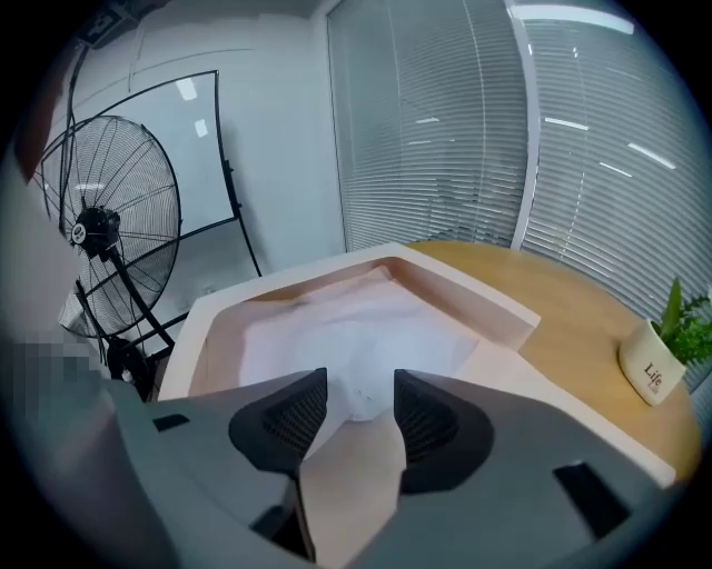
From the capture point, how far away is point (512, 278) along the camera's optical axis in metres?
0.260

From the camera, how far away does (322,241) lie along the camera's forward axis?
1326 millimetres

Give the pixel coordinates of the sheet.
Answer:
(345,329)

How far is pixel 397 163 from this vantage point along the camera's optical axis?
2.260 ft

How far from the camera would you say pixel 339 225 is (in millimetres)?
1327

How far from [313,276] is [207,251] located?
123.1cm

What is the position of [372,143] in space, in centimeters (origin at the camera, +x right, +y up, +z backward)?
(8.7, 75.4, -74.8)

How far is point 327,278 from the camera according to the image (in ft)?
0.672

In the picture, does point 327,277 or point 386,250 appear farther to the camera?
point 386,250

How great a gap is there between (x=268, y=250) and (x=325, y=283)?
1140 mm

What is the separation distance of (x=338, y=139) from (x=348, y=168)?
241mm

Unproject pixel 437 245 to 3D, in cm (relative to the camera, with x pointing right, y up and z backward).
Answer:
(22.6, 10.7, -43.1)

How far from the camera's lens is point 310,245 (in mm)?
1290

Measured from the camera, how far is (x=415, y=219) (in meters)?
0.734

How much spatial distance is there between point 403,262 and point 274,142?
4.057ft

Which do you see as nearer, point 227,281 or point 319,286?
point 319,286

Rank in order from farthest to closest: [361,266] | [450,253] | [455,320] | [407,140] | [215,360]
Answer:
1. [407,140]
2. [450,253]
3. [361,266]
4. [455,320]
5. [215,360]

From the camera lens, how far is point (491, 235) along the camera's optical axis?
19.36 inches
